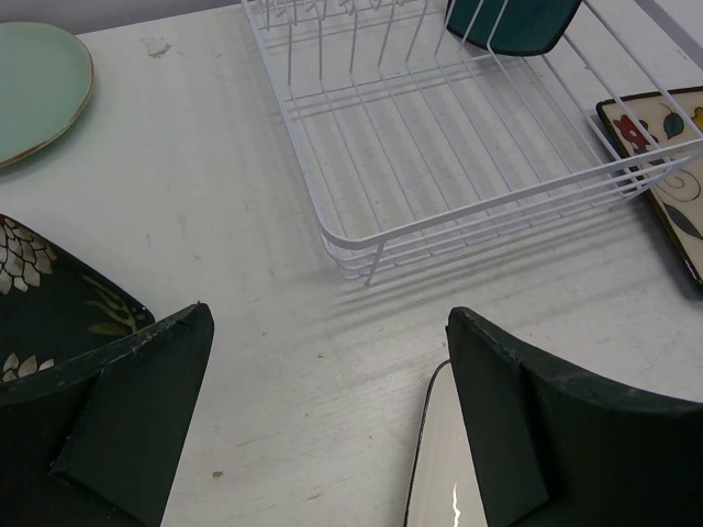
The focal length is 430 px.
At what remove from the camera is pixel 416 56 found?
46.9 centimetres

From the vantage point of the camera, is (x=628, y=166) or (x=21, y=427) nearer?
(x=21, y=427)

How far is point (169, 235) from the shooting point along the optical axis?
0.369 m

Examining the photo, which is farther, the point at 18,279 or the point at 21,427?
the point at 18,279

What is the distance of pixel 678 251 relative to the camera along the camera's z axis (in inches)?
13.74

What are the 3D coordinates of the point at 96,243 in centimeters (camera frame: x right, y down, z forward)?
(-21.1, -2.1, 36.6)

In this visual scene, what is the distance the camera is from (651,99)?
42.4 cm

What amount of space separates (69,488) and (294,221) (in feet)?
1.020

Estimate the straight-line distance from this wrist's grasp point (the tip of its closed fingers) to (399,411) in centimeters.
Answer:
18.7

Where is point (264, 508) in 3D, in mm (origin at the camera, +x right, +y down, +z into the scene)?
(-52, 159, 282)

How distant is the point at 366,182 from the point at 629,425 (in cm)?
35.5

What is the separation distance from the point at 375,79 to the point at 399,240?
0.638 feet

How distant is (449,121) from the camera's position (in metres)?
0.429

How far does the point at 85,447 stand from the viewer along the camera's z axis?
79 mm

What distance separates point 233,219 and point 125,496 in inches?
11.87

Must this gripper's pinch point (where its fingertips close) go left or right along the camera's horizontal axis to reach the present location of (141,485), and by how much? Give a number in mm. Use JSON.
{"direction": "left", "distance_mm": 43}

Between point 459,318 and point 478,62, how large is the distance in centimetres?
42.4

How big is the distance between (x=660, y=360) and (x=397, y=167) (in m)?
0.265

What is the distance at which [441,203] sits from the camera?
0.386 metres

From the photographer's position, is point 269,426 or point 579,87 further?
point 579,87

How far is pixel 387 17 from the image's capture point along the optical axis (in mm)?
497

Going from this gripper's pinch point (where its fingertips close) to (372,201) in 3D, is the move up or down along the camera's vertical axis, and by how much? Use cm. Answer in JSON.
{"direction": "up", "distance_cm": 7.6}

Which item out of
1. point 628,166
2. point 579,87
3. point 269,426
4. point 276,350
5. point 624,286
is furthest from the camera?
point 579,87

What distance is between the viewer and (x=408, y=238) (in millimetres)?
369

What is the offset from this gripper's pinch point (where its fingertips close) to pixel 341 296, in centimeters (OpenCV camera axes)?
(0.3, 0.7, 19.7)

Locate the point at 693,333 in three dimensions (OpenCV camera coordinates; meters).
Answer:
(0.276, 0.052, 0.336)

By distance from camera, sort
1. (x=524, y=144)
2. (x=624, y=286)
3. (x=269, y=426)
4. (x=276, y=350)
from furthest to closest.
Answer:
1. (x=524, y=144)
2. (x=624, y=286)
3. (x=276, y=350)
4. (x=269, y=426)
